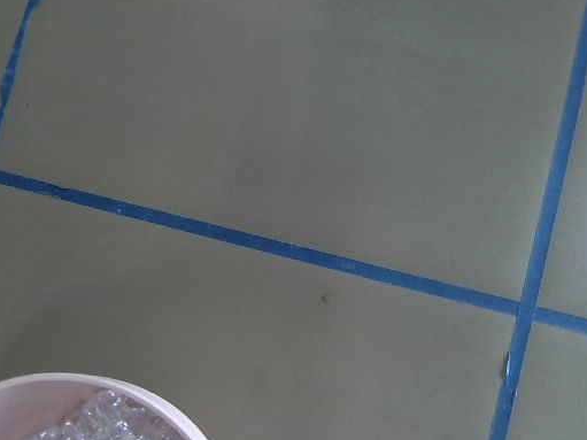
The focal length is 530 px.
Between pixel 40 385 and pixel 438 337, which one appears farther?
pixel 438 337

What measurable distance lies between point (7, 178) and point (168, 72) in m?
0.143

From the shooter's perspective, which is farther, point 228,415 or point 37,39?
point 37,39

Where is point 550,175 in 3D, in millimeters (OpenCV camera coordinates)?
(175, -30, 368)

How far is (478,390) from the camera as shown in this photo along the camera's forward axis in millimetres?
353

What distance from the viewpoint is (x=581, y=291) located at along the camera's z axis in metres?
0.358

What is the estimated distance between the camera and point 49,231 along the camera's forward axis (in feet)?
1.250

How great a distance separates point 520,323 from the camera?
357 mm

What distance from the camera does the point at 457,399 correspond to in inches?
13.91

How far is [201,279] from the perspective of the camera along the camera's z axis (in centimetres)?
37.1

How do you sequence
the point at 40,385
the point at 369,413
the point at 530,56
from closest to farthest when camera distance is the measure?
the point at 40,385, the point at 369,413, the point at 530,56

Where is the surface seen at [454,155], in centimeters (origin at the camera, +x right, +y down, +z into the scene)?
(11.1, -4.4, 37.3)

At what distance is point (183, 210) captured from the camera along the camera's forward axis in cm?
37.8

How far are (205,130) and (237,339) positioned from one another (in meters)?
0.151

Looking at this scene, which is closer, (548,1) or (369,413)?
(369,413)

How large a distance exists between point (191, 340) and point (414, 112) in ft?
0.734

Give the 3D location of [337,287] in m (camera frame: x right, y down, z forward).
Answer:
(0.030, 0.047, 0.366)

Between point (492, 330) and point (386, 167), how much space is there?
0.428 ft

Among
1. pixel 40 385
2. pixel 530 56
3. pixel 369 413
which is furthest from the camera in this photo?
pixel 530 56

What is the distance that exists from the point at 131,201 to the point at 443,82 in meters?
0.238

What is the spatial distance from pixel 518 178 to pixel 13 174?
0.362m

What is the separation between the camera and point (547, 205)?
36.6 cm

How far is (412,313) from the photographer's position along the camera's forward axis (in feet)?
1.186
